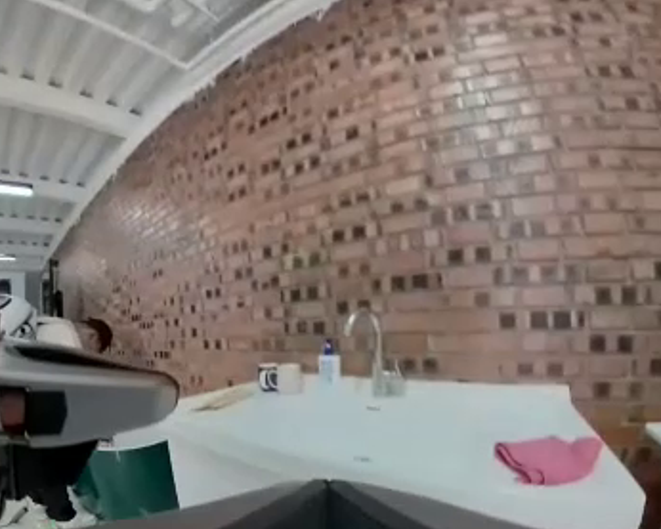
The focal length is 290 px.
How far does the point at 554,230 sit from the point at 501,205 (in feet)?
0.524

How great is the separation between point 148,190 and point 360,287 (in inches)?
65.32

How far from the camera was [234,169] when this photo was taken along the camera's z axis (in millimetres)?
1331

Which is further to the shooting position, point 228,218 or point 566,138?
point 228,218

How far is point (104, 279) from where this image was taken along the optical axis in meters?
2.101

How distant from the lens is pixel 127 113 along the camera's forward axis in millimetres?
2096

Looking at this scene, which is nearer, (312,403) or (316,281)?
(312,403)

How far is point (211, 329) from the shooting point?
4.208ft

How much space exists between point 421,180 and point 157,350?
5.422 feet

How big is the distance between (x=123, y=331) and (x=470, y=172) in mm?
2290

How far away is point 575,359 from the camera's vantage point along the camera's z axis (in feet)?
1.932

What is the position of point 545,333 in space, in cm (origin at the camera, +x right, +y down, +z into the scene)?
(56.8, 15.4, 64.3)

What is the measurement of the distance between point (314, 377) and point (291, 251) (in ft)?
1.552

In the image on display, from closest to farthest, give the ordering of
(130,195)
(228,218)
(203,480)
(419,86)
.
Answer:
(203,480) → (419,86) → (228,218) → (130,195)

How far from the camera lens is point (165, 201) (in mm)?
1636

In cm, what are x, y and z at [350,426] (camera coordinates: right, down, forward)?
(4.4, 34.8, 55.6)

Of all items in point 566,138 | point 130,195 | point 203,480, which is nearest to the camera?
point 203,480

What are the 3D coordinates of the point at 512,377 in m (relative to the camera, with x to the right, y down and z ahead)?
(0.499, 0.283, 0.660)

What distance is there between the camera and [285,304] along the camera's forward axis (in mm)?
1074

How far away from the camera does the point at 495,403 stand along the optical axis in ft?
1.978

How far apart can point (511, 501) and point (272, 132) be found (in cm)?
138.6

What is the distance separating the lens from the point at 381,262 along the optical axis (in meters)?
0.910
